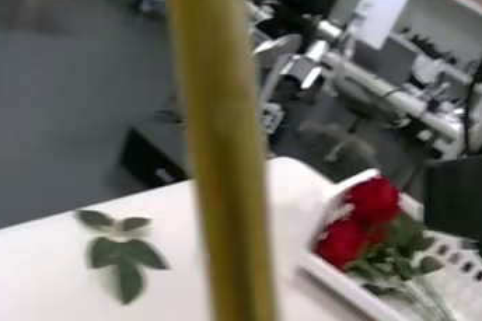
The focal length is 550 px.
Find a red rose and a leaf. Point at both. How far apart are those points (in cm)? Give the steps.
Red rose: at (374, 201), depth ~ 82.5 cm
Leaf: at (133, 251), depth ~ 64.5 cm
Gap in the image plane ~ 32.3 cm
Depth gap = 82.5 - 64.5 = 18.0 cm
Total distance = sqrt(gap in the image plane**2 + depth gap**2) = sqrt(32.3**2 + 18.0**2) = 37.0 cm
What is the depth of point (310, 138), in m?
4.263
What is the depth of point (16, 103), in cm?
255.1
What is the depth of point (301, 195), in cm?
105.5
